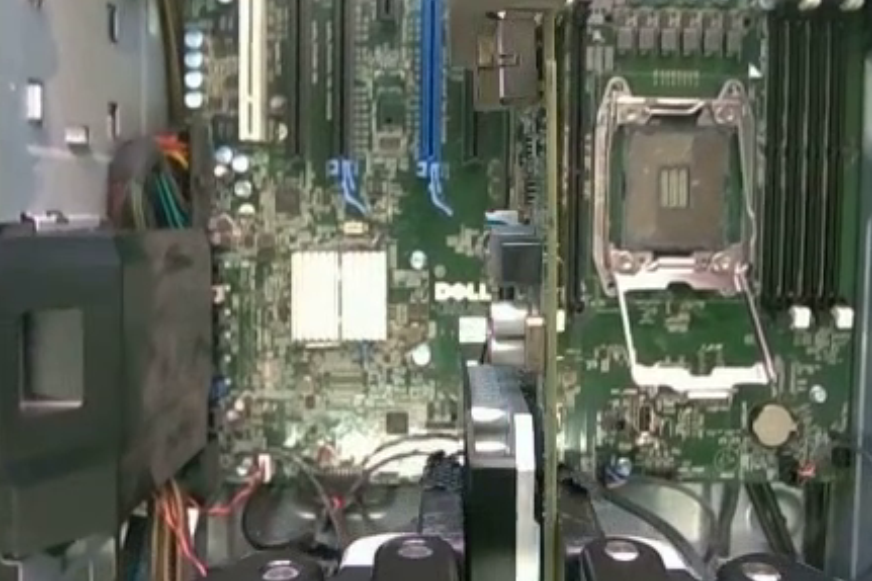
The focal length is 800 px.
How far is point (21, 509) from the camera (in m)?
0.239
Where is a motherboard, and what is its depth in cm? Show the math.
Location: (703, 114)
Opposite edges: (213, 146), (856, 146)
Size in pixels = 856 - 213 = 643 px
Physical size ≈ 30.4 cm
Depth = focal length × physical size / size in pixels = 800 × 30.4 / 643 = 37.8 cm
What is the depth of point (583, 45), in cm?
37.3
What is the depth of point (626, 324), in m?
0.365
